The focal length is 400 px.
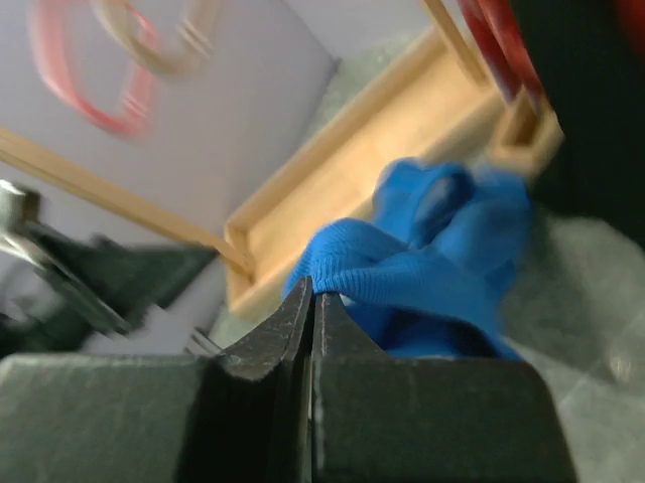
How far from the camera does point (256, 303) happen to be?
0.675 metres

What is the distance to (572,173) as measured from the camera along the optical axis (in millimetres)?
392

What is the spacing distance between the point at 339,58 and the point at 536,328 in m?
0.752

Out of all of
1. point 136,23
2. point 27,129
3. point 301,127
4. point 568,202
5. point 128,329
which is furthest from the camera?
point 301,127

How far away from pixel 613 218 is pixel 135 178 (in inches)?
28.38

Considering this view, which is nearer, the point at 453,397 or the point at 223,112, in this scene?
the point at 453,397

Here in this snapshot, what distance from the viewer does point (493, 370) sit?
3.3 centimetres

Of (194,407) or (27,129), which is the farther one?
(27,129)

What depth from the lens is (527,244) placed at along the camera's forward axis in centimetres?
44.3

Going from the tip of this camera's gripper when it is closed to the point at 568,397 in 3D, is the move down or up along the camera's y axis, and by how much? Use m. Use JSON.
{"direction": "down", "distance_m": 0.126}

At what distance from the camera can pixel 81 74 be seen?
63.9 centimetres

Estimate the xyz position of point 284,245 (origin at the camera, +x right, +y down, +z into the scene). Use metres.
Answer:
(-0.085, 0.010, 0.732)

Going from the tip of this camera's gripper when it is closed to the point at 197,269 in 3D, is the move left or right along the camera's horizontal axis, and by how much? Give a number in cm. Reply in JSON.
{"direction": "left", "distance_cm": 9.8}

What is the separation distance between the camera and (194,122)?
30.40 inches

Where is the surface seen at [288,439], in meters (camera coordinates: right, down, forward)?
(-0.007, 0.032, 0.062)

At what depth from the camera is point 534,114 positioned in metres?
0.489

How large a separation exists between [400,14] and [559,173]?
0.513 metres

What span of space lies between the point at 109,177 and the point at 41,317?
1.495ft

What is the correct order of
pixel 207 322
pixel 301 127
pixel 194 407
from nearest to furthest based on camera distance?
pixel 194 407 → pixel 207 322 → pixel 301 127

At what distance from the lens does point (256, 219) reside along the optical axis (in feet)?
2.725

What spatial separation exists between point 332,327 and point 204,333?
2.500 ft

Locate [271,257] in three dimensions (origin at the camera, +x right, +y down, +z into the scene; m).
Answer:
(-0.111, 0.033, 0.744)

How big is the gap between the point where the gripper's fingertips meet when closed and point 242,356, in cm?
7.4

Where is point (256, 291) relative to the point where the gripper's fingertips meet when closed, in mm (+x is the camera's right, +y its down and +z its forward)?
(-117, 67, 505)

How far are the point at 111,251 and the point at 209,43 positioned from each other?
0.627 m

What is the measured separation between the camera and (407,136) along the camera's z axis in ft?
2.100

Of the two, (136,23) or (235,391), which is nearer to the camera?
(235,391)
